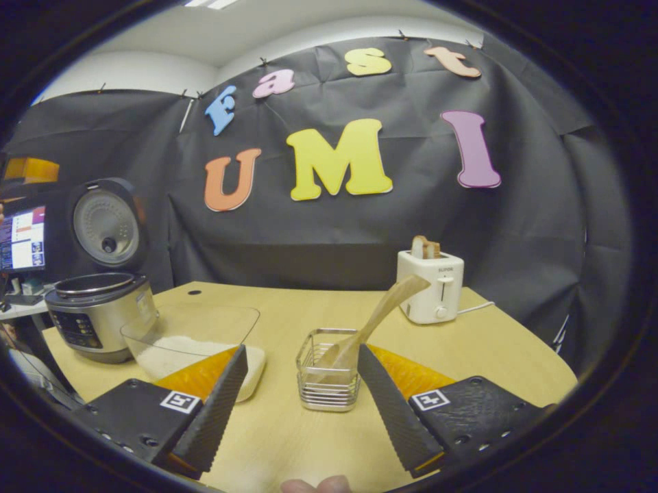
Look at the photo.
Question: Say which is more distant from the camera: point (256, 192) or point (284, 410).
Answer: point (256, 192)

Question: Guess how far point (362, 148) is from the lens. I need it in millimeters. No need to be exact.
Answer: 687

Question: Identify whichever of point (314, 253) and point (185, 251) lies farther from the camera.
Answer: point (185, 251)

Question: What depth would a depth sensor at the camera report for point (240, 111) in millimeters? No need to be exact.
Answer: 846

Question: depth from camera for point (251, 250)
I need it in millimeters. No need to be exact.
Answer: 860

Question: how far away is point (314, 253) from point (362, 148)
I need it in millimeters. No need to be exact.
Answer: 447

Question: I'd like to know the distance between point (284, 410) and point (251, 250). I need it in millimeters. No need to be exact.
Answer: 730

